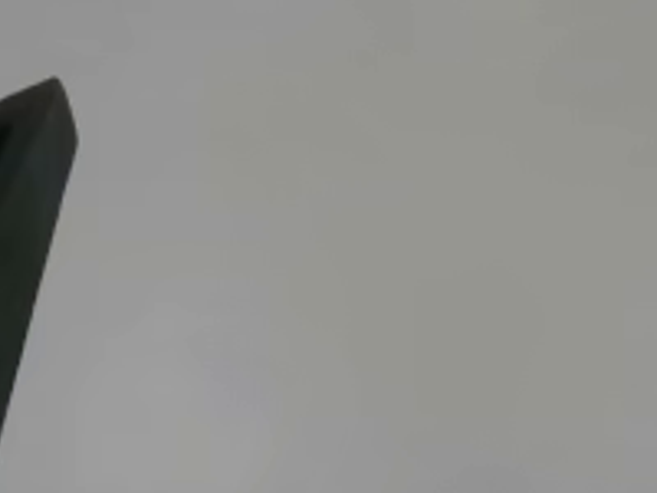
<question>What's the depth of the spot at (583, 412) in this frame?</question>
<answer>25.7 centimeters</answer>
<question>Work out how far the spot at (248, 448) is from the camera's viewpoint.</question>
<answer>26.3 centimeters</answer>
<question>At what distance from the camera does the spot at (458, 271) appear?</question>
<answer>29.3 centimeters</answer>
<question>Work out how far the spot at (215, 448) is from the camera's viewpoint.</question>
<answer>26.4 centimeters</answer>
